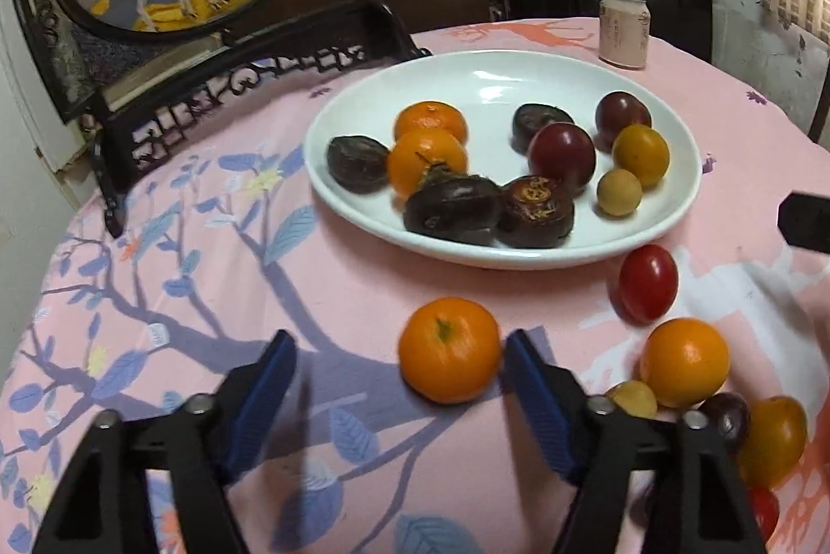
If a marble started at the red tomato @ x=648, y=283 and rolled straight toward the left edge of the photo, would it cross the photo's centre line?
yes
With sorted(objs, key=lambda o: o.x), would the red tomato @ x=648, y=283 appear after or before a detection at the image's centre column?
after
